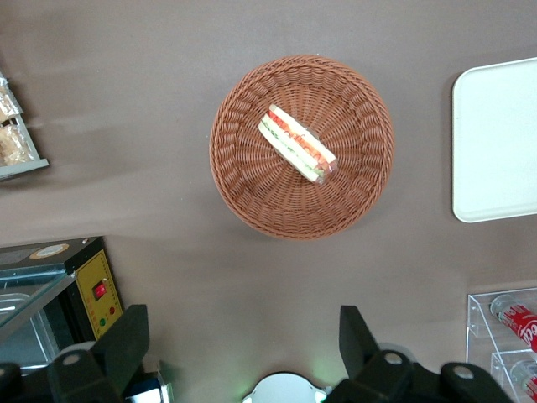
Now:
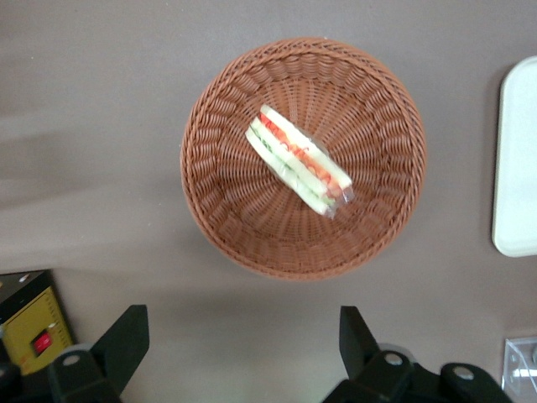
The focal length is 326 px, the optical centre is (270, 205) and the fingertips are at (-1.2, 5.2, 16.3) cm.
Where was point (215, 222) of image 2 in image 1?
[234, 194]
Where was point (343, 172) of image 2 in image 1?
[329, 151]
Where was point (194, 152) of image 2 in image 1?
[219, 140]
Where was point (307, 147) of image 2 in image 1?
[304, 134]
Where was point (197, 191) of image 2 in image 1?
[221, 170]
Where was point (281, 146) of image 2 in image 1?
[285, 134]
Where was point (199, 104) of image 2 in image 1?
[224, 104]
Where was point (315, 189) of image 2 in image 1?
[309, 163]
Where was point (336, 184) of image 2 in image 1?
[324, 160]
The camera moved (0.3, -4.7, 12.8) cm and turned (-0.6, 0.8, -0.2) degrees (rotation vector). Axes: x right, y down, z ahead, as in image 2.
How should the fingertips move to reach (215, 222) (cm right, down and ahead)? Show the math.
Same point in image 1: (234, 194)
Lens distortion: small
With the camera's turn undone = (234, 194) rotated by (0.6, -0.8, 0.2) degrees = (229, 190)
Shift in y = 190 - 222 = -32 px
Pixels from centre = 190 - 205 = -15 px
Depth = (focal length × move down - pixels from centre × move ahead) / shift = (326 × (-4.7) - (-15) × 12.8) / (-32) = (-1532.2 - (-192)) / (-32) = -1340.2 / (-32) = 41.9 cm
Right of the camera = (x - centre x) × depth / focal length = (215 - 270) × 41.9 / 326 = -7.1 cm
Down from the camera = (y - centre y) × depth / focal length = (222 - 205) × 41.9 / 326 = 2.2 cm
Offset = (right, down, depth) - fingertips = (-7.1, 2.2, 41.9) - (-1.2, 5.2, 16.3) = (-5.9, -3.0, 25.6) cm
Would the fingertips close on that exact spot? no
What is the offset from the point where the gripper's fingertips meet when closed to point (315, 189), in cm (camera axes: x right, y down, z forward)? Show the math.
Same point in image 1: (309, 163)
Lens distortion: small
With the camera's turn undone = (309, 163) rotated by (0.6, -0.8, 0.2) degrees = (305, 160)
Shift in y = 160 - 189 = -29 px
Pixels from centre = 160 - 205 = -45 px
Depth = (focal length × move down - pixels from centre × move ahead) / shift = (326 × (-4.7) - (-45) × 12.8) / (-29) = (-1532.2 - (-576)) / (-29) = -956.2 / (-29) = 33.0 cm
Right of the camera = (x - centre x) × depth / focal length = (315 - 270) × 33.0 / 326 = 4.6 cm
Down from the camera = (y - centre y) × depth / focal length = (189 - 205) × 33.0 / 326 = -1.6 cm
Offset = (right, down, depth) - fingertips = (4.6, -1.6, 33.0) - (-1.2, 5.2, 16.3) = (5.8, -6.8, 16.7) cm
Would the fingertips close on that exact spot? no
